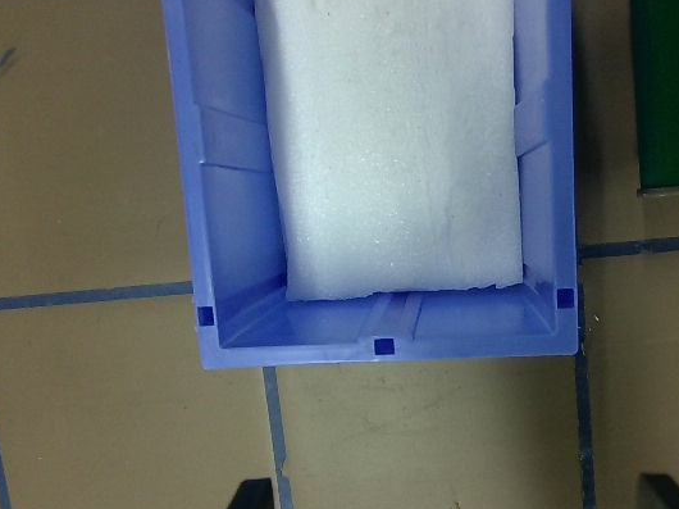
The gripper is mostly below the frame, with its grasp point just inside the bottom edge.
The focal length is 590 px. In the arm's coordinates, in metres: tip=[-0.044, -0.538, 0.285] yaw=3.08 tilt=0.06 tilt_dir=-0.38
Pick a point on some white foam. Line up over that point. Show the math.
White foam: at (388, 60)
Spot straight below the gripper: (446, 357)
Offset right in the picture ≈ -0.035 m
Offset up in the picture ≈ 0.179 m
Picture right, in the arm's axes = (cos(yaw), sin(yaw)) = (cos(3.08), sin(3.08)) = (-0.998, 0.062)
Picture up, in the arm's axes = (-sin(yaw), cos(yaw)) = (-0.062, -0.998)
Move = offset right * picture right + offset up * picture up = -0.035 * (-0.998, 0.062) + 0.179 * (-0.062, -0.998) = (0.024, -0.181) m
Target = tip + move = (-0.044, -0.538) + (0.024, -0.181) = (-0.020, -0.719) m
Distance to move = sqrt(0.024^2 + (-0.181)^2) = 0.183 m
Lined up before the move (within 0.02 m)? 0.183 >= 0.02, so no
